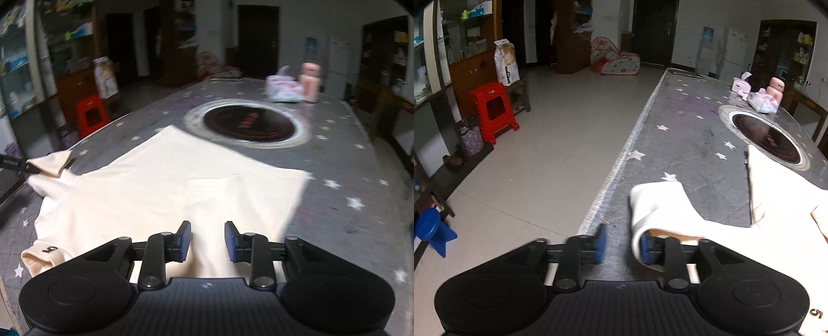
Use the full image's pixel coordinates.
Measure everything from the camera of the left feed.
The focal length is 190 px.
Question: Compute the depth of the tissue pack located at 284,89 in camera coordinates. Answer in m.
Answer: 0.54 m

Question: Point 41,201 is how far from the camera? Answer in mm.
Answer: 240 mm

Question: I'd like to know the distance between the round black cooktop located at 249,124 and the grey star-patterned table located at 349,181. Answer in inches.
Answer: 10 in

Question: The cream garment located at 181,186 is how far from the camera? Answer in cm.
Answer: 26 cm

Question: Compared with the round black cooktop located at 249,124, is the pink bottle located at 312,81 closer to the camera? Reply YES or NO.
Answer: NO

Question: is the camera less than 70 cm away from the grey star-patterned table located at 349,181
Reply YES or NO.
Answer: YES

